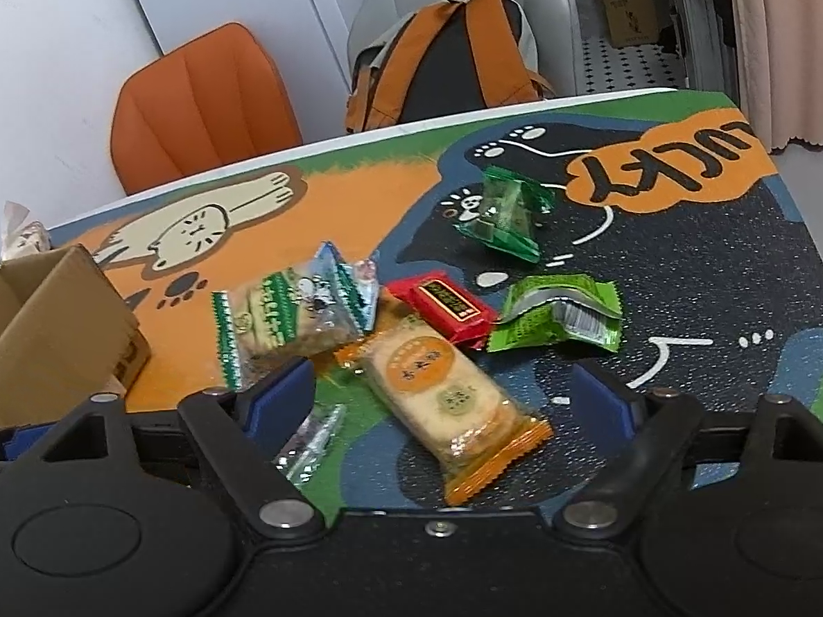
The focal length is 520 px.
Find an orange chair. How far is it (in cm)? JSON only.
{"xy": [204, 110], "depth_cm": 112.3}
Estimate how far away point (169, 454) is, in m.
0.081
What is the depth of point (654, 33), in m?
2.463
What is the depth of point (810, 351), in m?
0.180
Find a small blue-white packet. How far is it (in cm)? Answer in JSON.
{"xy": [369, 282], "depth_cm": 27.9}
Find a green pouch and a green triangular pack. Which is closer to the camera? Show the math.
Green pouch: pixel (557, 315), depth: about 22.2 cm
Green triangular pack: pixel (509, 214), depth: about 28.9 cm
Comparison: 22.2 < 28.9
Answer: green pouch
